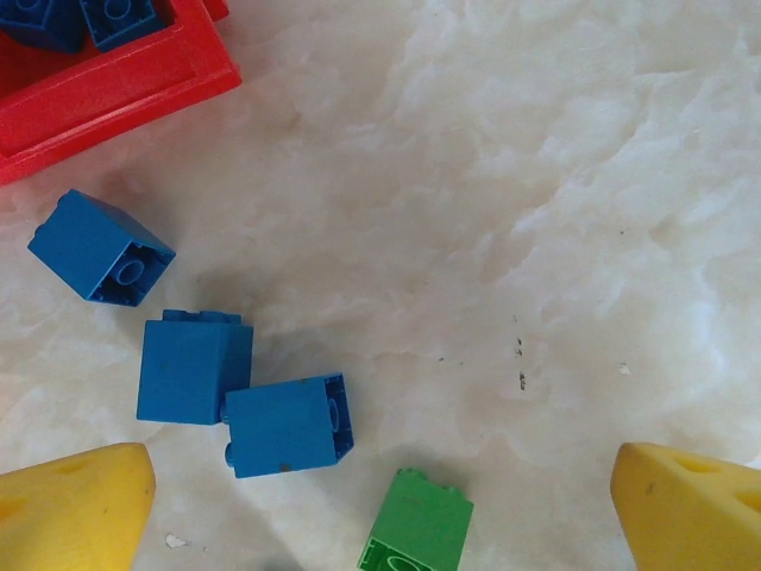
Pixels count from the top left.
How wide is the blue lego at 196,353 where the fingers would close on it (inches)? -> Around 1.7 in
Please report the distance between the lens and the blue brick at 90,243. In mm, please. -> Around 190 mm
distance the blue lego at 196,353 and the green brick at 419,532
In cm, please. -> Around 10.4 cm
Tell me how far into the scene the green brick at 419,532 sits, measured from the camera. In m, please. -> Around 0.163 m
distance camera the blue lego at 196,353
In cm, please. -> Around 17.7 cm
